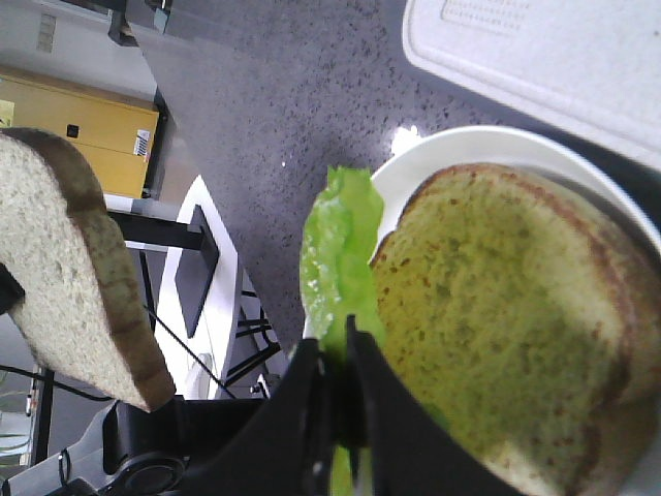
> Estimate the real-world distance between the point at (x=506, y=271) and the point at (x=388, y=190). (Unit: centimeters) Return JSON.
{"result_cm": 8.0}
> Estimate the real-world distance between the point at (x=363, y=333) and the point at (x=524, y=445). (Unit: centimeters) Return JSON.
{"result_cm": 5.6}
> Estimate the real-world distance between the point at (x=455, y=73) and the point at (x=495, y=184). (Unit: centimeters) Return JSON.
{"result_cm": 7.3}
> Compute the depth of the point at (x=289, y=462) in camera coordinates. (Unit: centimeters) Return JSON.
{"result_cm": 6.9}
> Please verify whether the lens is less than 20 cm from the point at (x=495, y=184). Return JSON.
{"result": true}
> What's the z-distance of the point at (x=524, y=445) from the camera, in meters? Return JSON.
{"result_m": 0.131}
